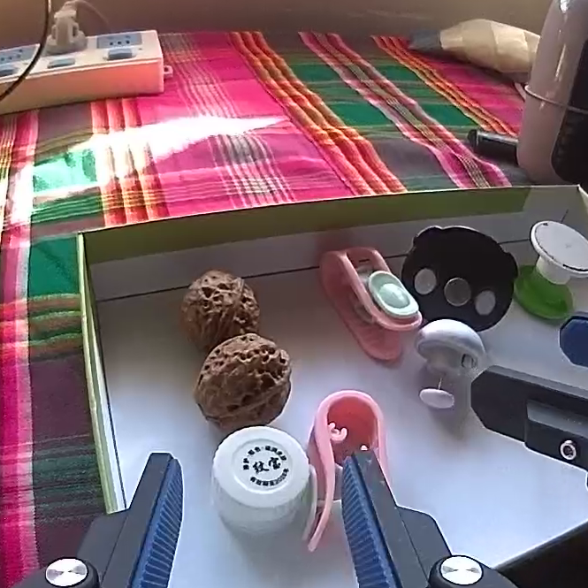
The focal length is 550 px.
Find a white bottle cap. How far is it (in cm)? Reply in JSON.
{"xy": [261, 476], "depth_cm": 14.3}
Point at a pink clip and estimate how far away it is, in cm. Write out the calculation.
Position in the image: (355, 276)
Edges: (338, 250), (402, 344)
Apparent span = √((402 − 338)² + (344 − 250)²) = 114 px
Real span ≈ 4.3 cm
Depth = focal length × real span ÷ apparent span = 550 × 4.3 ÷ 114 = 20.7 cm
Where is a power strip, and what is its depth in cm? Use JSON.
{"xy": [118, 64], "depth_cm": 32.3}
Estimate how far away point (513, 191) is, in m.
0.23
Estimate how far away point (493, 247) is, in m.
0.20
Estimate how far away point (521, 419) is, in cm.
13.2
